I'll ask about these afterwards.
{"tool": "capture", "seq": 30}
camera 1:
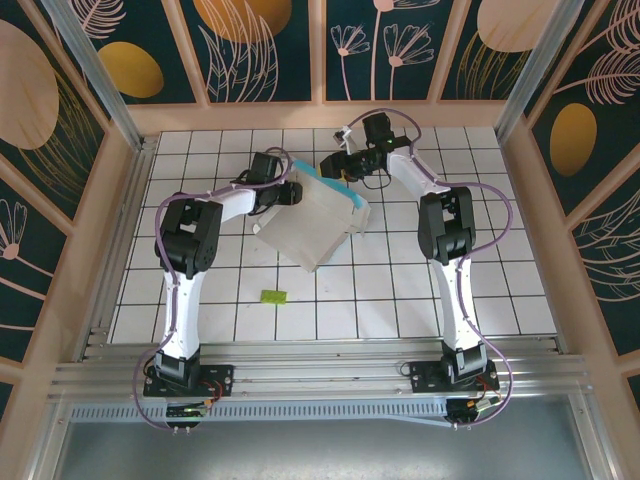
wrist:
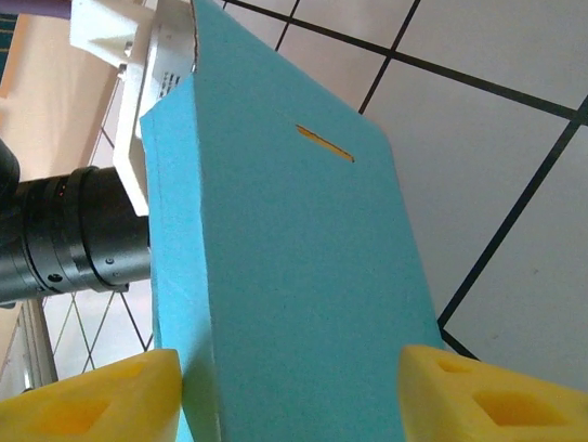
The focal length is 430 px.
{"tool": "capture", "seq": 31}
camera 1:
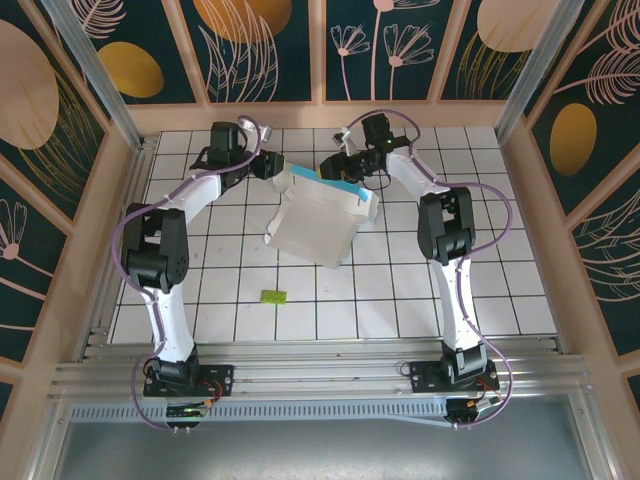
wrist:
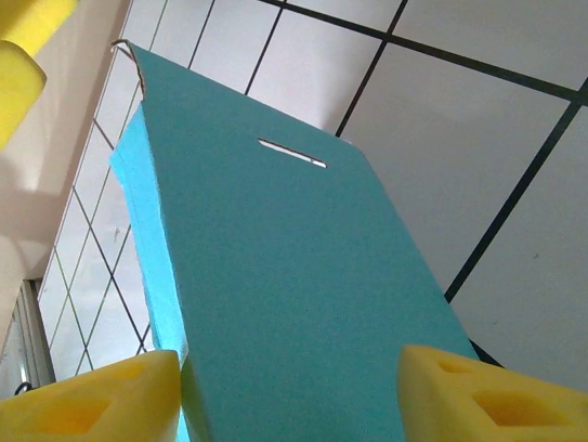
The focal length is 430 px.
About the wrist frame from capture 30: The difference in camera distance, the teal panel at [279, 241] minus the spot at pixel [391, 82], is -104 mm.
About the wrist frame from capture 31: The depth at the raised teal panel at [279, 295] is 115 mm.
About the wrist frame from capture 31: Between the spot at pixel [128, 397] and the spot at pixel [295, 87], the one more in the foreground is the spot at pixel [128, 397].
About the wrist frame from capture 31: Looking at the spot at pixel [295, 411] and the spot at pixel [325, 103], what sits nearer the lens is the spot at pixel [295, 411].
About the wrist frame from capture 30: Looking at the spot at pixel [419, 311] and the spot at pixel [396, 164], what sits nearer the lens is the spot at pixel [419, 311].
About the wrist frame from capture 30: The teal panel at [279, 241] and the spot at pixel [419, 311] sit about 86 mm from each other.
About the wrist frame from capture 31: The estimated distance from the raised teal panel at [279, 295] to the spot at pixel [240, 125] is 73 mm.
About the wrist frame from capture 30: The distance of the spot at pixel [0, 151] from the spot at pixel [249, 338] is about 145 mm.
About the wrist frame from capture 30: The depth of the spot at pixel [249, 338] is 98 mm.
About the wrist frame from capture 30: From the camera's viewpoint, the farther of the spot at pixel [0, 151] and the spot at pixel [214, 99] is the spot at pixel [0, 151].
